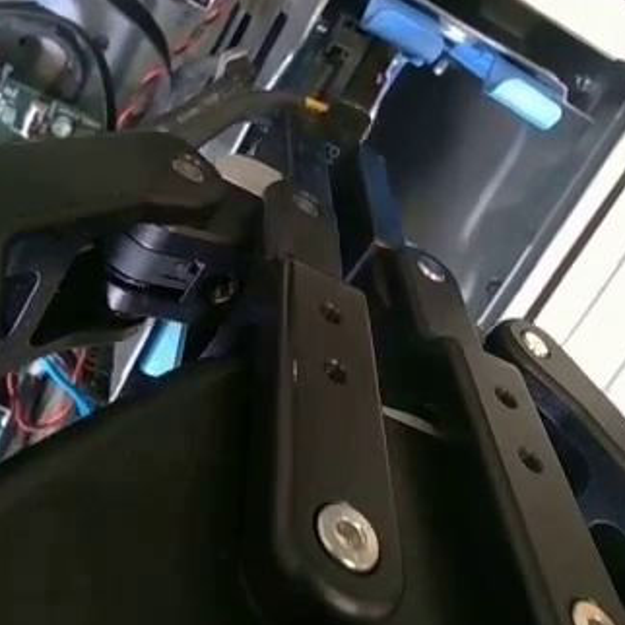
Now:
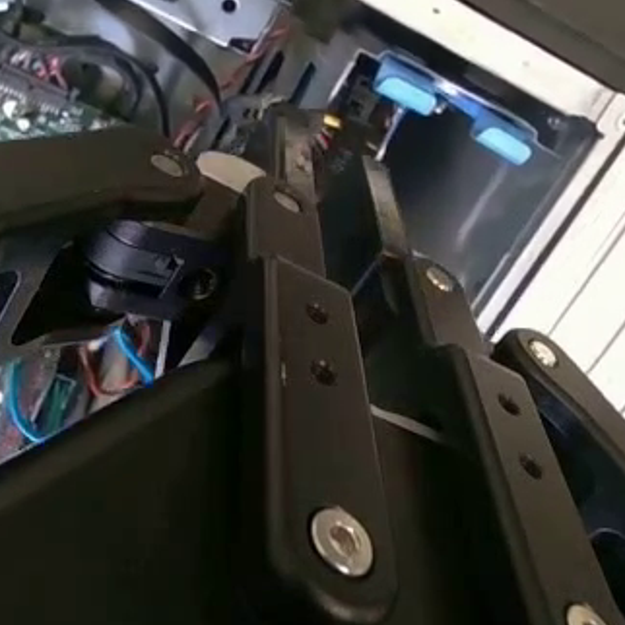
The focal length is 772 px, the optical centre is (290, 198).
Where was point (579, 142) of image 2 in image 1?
[620, 101]
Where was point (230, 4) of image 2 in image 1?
out of view
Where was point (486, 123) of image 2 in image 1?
[503, 75]
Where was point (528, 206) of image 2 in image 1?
[555, 187]
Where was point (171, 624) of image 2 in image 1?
on the gripper
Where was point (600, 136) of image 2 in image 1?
out of view
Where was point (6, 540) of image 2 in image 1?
on the gripper
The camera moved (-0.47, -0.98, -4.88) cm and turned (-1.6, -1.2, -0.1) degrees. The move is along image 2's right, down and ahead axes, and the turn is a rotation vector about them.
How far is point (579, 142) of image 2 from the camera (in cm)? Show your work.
In image 1: (620, 101)
Lens distortion: small
Without the rotation = (620, 101) rotated by (1.6, 1.2, 0.1) degrees = (641, 79)
Disparity in y = 79 − 142 = -63 px
Pixels from centre = 79 − 198 = -119 px
Depth = (focal length × move down − pixels from centre × move ahead) ÷ disparity = (772 × (-0.98) − (-119) × (-4.88)) ÷ (-63) = (-756.56 − 580.72) ÷ (-63) = -1337.28 ÷ (-63) = 21.2 cm
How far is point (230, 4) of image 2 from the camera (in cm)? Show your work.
In image 1: out of view, so can't triangulate
Depth ≈ 24.5 cm
